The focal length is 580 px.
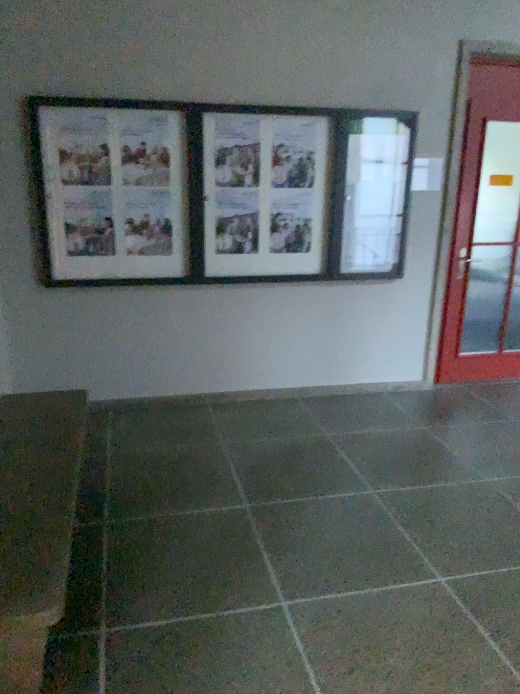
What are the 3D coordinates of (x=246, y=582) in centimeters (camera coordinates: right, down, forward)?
(-5, 98, 235)

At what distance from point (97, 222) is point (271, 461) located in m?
1.84

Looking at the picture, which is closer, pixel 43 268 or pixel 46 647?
pixel 46 647

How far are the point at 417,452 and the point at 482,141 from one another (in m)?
2.31

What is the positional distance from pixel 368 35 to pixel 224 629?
11.6 feet

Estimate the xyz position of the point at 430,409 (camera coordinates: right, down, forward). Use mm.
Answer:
(1225, 499, 4137)

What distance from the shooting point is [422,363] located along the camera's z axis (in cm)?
450

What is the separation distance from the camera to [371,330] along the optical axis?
14.3ft

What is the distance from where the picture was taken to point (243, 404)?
13.6ft

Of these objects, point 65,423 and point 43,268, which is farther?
point 43,268

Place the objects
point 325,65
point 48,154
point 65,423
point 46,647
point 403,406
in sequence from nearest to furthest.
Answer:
point 46,647
point 65,423
point 48,154
point 325,65
point 403,406

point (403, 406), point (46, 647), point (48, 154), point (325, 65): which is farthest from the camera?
point (403, 406)

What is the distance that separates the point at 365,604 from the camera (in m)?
2.24

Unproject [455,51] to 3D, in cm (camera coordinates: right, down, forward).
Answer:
(132, -194, 390)

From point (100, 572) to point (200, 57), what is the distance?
116 inches

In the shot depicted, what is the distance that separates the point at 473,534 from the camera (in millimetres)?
2691

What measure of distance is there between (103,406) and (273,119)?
7.32 ft

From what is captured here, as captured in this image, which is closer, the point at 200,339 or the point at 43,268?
the point at 43,268

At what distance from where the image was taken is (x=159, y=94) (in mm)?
3562

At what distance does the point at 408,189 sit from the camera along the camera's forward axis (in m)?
4.11

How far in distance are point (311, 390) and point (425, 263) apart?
126 cm

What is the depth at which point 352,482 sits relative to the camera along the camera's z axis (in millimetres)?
3133

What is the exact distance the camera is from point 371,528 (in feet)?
8.97
